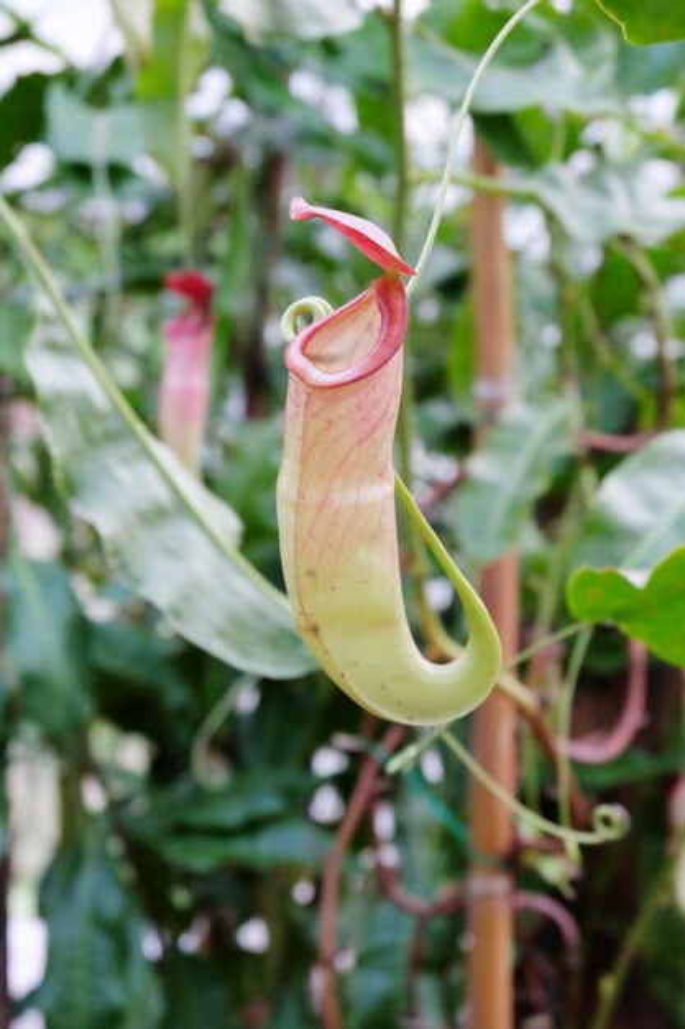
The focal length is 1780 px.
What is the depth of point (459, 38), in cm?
74.7
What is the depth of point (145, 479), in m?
0.599
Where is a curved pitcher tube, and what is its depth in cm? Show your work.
Position in the image: (362, 505)
Edge pixels: (317, 209), (391, 717)
Size in pixels = √((391 − 317)² + (717 − 209)²) = 513 px
Real size ≈ 12.6 cm
Depth = focal length × real size / size in pixels = 1780 × 12.6 / 513 = 43.7 cm
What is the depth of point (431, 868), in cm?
94.1
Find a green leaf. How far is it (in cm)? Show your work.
Position in the image: (158, 518)
Edge pixels: (30, 344), (280, 676)
Size in pixels = √((280 − 30)² + (676 − 344)²) = 416 px
Real size ≈ 13.7 cm
Depth = focal length × real size / size in pixels = 1780 × 13.7 / 416 = 58.6 cm
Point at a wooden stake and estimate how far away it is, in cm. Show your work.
Position in the image: (508, 623)
Edge pixels: (488, 156), (495, 1024)
Size in pixels = √((495 − 488)² + (1024 − 156)²) = 868 px
Real size ≈ 34.3 cm
Depth = focal length × real size / size in pixels = 1780 × 34.3 / 868 = 70.3 cm
